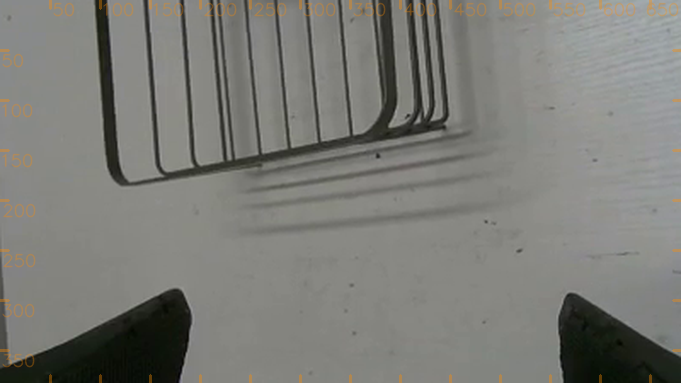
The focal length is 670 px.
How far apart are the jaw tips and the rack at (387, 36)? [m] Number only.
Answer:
0.27
